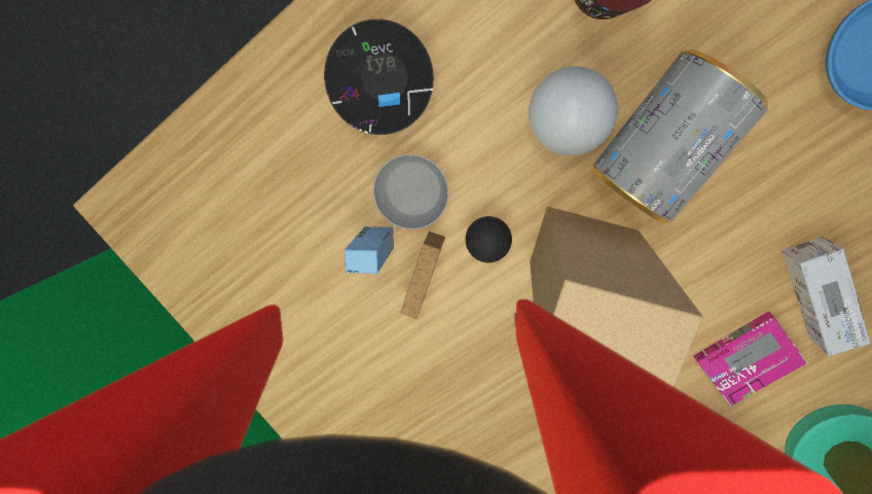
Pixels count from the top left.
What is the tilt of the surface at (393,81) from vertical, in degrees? 90
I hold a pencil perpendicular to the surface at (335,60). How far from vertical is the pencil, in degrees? 49
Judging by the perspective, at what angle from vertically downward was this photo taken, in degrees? 19
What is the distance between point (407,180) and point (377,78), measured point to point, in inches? 3.5
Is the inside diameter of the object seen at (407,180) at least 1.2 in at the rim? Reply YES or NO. YES.
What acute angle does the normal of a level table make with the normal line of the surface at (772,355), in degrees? 0
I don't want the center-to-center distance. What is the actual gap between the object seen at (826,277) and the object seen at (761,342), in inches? 0.6
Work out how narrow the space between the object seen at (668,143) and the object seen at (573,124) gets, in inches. 0.2
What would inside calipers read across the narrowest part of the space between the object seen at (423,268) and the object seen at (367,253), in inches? 1.0
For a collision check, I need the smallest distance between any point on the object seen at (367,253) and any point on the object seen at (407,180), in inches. 0.3
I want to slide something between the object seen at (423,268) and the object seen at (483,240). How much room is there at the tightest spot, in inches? 0.8
